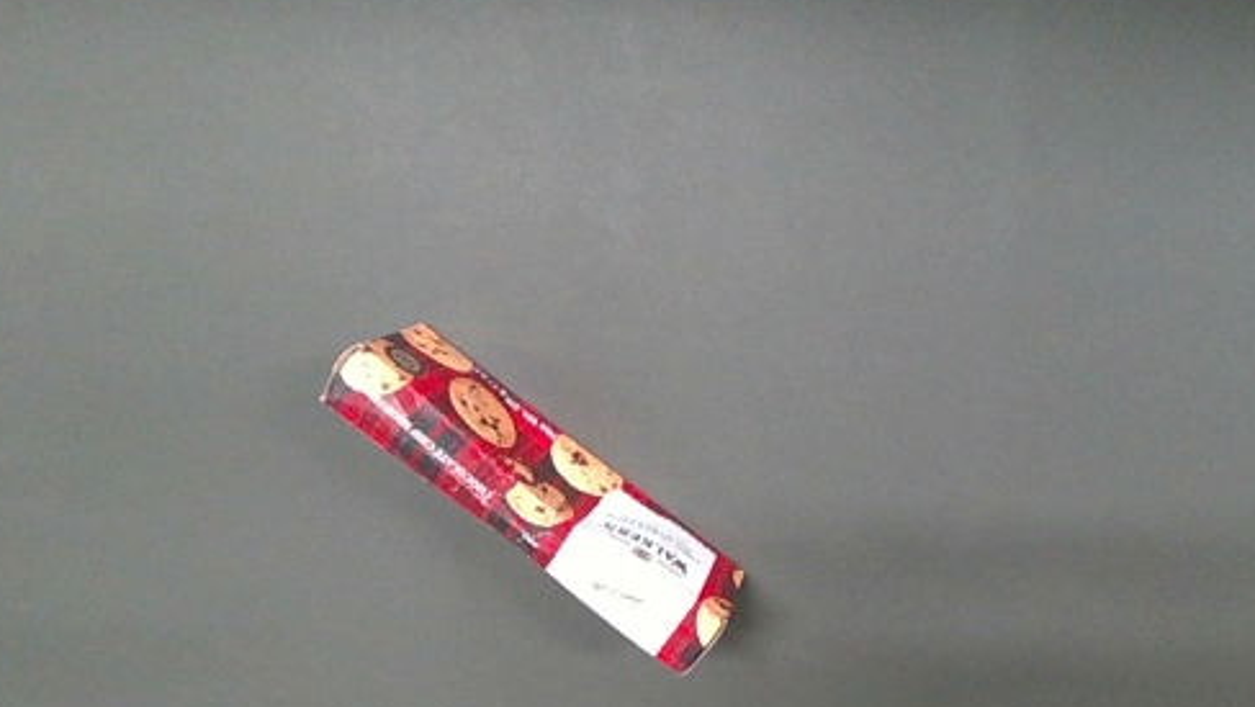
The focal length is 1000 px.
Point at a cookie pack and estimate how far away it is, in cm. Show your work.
Location: (407, 386)
Opposite edges: (355, 346), (720, 630)
Apparent span = √((720 − 355)² + (630 − 346)²) = 462 px
Real span ≈ 24.0 cm
Depth = focal length × real span ÷ apparent span = 1000 × 24.0 ÷ 462 = 51.9 cm
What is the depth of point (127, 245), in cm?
54.3
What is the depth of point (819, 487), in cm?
57.4
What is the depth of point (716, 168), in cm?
53.5
